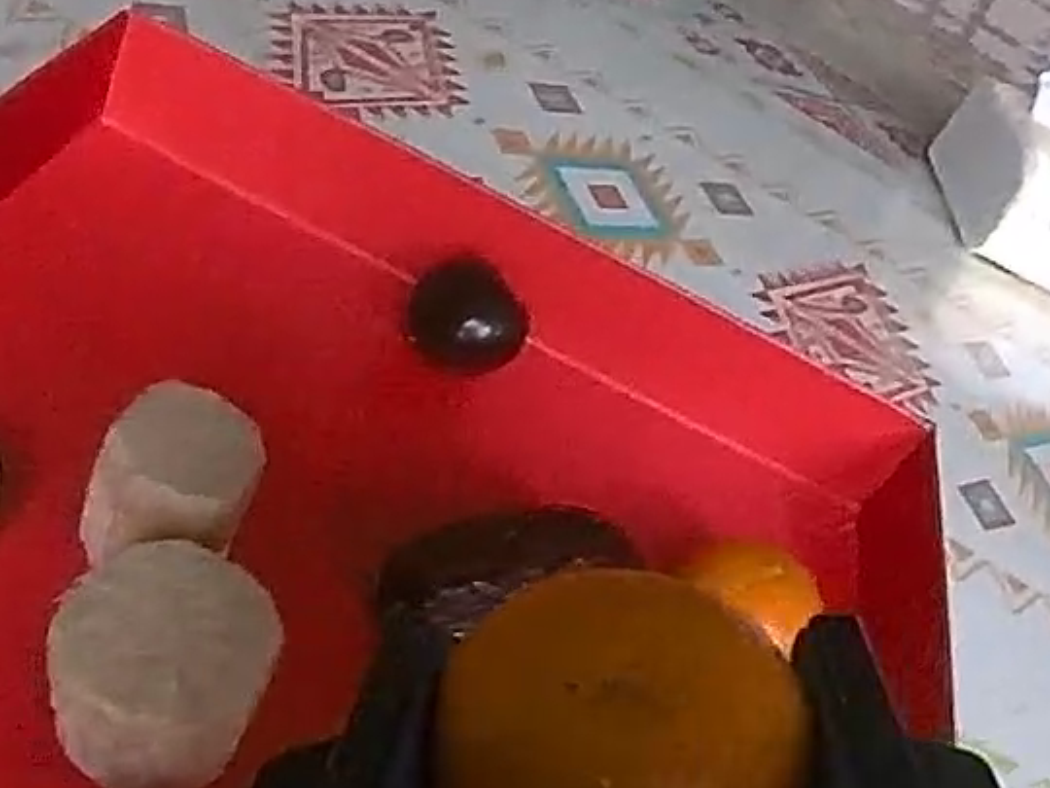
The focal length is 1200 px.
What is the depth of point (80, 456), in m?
0.21
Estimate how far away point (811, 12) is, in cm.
64.6
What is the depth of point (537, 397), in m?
0.28
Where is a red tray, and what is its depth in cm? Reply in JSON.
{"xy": [166, 195], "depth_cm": 27.2}
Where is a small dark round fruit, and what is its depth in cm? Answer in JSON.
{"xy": [467, 318], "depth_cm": 26.6}
